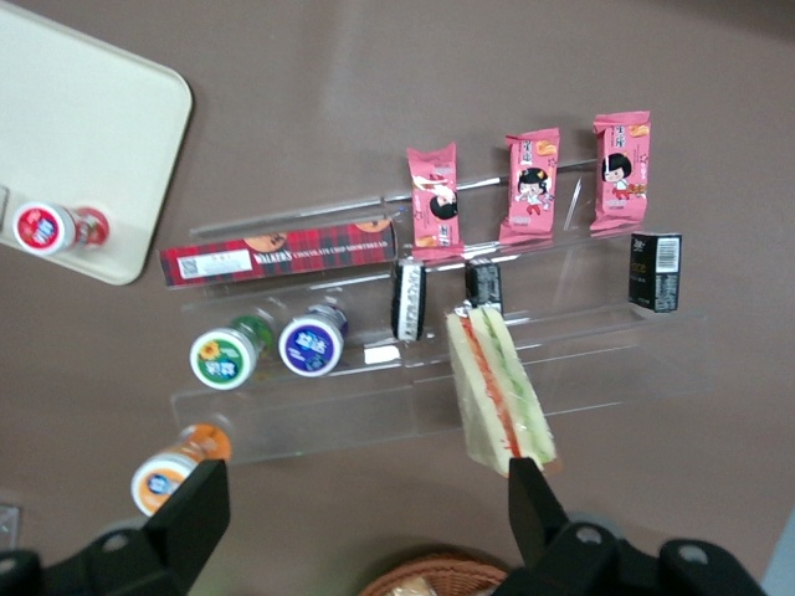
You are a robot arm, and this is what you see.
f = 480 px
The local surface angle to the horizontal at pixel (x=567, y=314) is 0 deg.
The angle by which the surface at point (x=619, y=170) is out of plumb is 89 deg.
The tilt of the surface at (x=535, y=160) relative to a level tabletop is 3 deg.
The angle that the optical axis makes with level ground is 81 deg.
